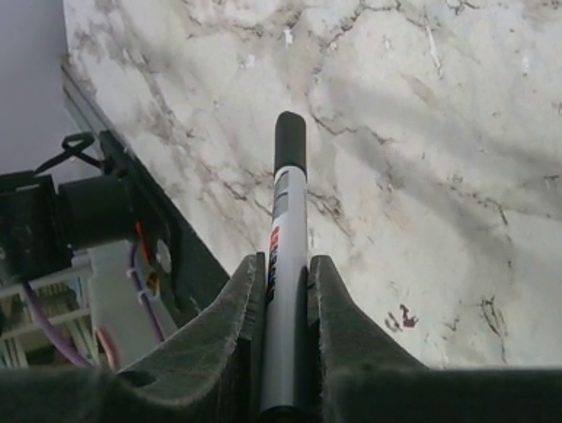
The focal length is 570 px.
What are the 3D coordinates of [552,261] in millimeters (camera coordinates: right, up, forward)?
(78, -15, 160)

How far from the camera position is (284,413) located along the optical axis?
0.331ft

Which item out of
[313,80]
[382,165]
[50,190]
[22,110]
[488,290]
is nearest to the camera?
[488,290]

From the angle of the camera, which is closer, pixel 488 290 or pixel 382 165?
pixel 488 290

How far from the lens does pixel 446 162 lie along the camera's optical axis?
18.8cm

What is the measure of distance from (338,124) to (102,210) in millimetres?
327

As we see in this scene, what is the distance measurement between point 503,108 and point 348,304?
0.089 metres

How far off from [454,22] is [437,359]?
0.404 feet

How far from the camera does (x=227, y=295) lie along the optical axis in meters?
0.114

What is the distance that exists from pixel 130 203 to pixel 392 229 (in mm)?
346

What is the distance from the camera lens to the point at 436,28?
0.583 feet

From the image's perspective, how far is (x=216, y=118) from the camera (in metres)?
0.347

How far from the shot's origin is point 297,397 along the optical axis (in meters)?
0.104

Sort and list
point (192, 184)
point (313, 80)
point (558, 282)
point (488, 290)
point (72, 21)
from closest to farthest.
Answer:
point (558, 282), point (488, 290), point (313, 80), point (192, 184), point (72, 21)

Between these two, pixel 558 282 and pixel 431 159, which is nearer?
pixel 558 282

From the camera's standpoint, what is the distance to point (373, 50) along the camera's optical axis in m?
0.207

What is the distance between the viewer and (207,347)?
0.088 meters

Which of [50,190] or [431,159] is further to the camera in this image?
[50,190]

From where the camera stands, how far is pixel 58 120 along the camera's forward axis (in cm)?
76.1

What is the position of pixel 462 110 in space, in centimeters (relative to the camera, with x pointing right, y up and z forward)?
(5.7, 3.2, 17.6)

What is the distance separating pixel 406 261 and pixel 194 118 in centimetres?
20.8

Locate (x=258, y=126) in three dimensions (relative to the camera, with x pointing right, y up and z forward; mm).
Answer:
(-12, 45, 300)
